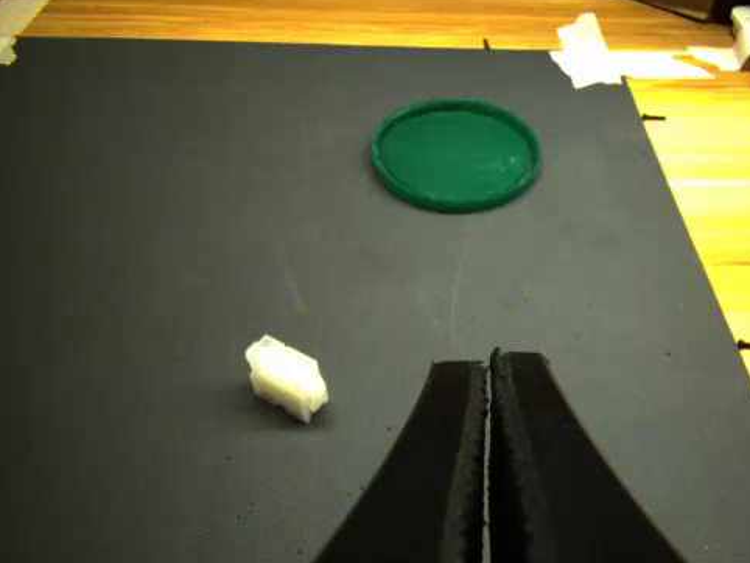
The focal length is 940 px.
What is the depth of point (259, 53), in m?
0.499
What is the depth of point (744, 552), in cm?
30.3
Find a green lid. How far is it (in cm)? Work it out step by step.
Position in the image: (447, 154)
Edge pixels: (372, 155), (539, 155)
Apparent span = 539 − 372 = 167 px
Physical span ≈ 7.7 cm
Distance from the camera = focal length × physical span / apparent span = 940 × 7.7 / 167 = 43.3 cm
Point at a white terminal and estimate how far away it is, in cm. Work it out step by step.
Position in the image: (285, 377)
Edge pixels: (245, 355), (327, 400)
Apparent span = √((327 − 245)² + (400 − 355)²) = 94 px
Physical span ≈ 3.3 cm
Distance from the camera = focal length × physical span / apparent span = 940 × 3.3 / 94 = 33.0 cm
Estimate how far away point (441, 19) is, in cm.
56.0
